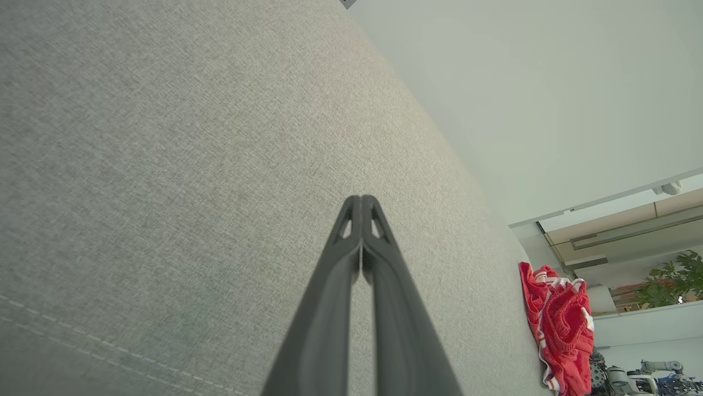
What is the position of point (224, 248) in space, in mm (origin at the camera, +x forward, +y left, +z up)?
(143, 68, -32)

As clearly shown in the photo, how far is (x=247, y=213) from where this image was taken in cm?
15.4

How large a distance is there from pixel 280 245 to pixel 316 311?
11.2 centimetres

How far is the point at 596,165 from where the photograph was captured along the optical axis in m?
0.752

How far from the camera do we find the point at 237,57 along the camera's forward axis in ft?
0.587

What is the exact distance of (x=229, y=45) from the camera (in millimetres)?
178

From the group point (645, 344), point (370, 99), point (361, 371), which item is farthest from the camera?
point (645, 344)

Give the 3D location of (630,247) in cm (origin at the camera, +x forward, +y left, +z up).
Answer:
(285.1, -310.2, -64.7)

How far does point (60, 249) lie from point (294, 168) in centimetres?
12.0

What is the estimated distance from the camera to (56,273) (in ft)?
0.332

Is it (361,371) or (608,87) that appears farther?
(608,87)

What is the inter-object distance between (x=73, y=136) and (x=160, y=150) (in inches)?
1.32

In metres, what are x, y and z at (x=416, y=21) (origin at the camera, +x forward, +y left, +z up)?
(0.626, -0.151, 0.398)

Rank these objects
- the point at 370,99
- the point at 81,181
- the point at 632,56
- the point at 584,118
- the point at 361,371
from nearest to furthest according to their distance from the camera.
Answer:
the point at 81,181
the point at 361,371
the point at 370,99
the point at 632,56
the point at 584,118

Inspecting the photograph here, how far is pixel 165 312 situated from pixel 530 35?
2.608ft

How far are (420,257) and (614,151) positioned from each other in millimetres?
821

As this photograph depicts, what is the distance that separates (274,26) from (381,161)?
0.147m

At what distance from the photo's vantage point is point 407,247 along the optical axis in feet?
0.794

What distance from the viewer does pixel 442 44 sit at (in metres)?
0.646

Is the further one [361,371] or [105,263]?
[361,371]

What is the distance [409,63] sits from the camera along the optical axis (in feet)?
2.262

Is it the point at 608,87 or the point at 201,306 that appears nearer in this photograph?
the point at 201,306

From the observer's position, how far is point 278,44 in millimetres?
212
